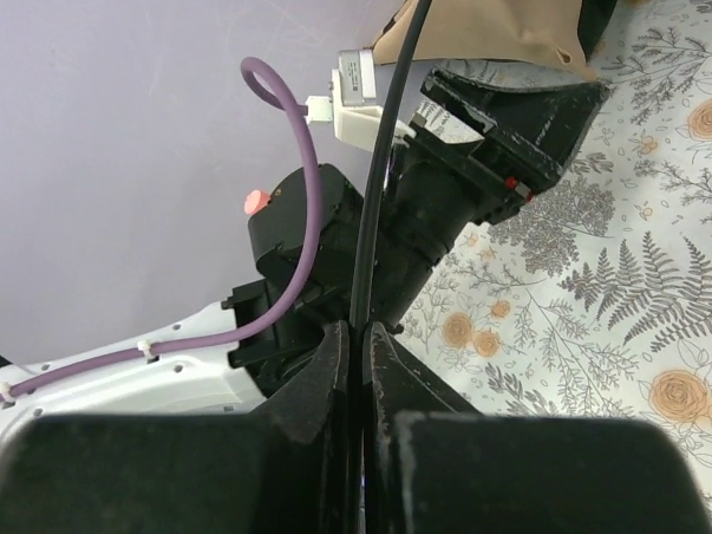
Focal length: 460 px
sensor-to-pixel [189, 258] distance: 66 centimetres
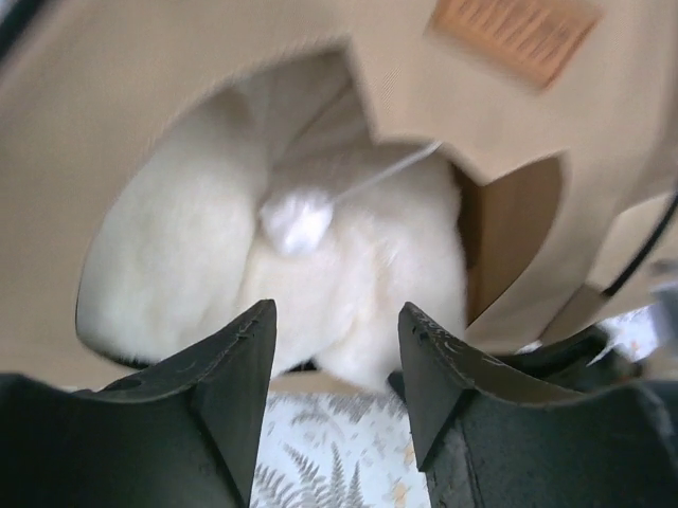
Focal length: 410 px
sensor-to-pixel [489, 91] distance: 16 centimetres
